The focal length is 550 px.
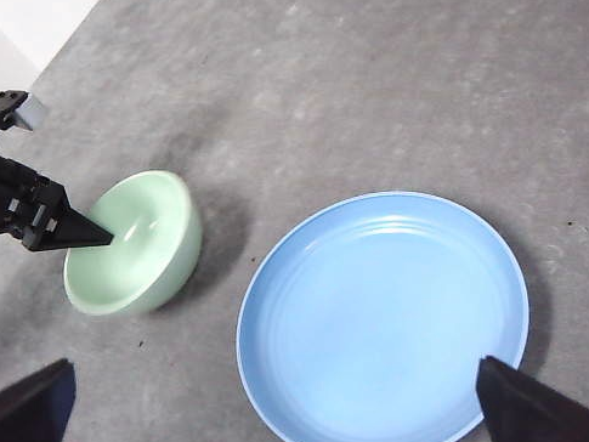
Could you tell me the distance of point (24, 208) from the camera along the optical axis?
0.436m

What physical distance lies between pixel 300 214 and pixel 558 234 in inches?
7.83

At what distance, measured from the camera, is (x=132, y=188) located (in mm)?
515

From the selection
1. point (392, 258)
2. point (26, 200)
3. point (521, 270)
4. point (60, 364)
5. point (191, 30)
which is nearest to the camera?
point (60, 364)

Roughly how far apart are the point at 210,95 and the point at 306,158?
18.4 centimetres

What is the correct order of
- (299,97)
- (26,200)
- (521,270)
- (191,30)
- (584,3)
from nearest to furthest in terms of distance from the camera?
(521,270) → (26,200) → (584,3) → (299,97) → (191,30)

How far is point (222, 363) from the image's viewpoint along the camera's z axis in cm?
42.1

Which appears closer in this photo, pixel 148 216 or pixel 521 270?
pixel 521 270

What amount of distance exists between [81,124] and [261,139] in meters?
0.298

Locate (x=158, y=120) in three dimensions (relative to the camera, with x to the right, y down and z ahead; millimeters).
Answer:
(-161, -119, 649)

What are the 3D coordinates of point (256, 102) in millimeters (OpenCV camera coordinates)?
(-40, -127, 591)

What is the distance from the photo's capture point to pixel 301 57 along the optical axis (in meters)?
0.602

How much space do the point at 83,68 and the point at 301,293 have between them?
57.6 centimetres

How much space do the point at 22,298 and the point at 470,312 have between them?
1.475 feet

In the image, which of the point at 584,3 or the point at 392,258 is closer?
the point at 392,258

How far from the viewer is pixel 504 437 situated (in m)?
0.109

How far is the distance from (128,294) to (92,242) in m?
0.057

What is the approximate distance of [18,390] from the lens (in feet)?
0.333

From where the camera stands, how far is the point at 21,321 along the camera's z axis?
1.790 feet

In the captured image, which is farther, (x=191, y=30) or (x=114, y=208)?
(x=191, y=30)

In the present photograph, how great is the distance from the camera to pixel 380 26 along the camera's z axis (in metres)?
0.576

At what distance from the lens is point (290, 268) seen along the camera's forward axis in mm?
425

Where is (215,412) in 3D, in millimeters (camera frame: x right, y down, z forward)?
(-58, 142, 399)
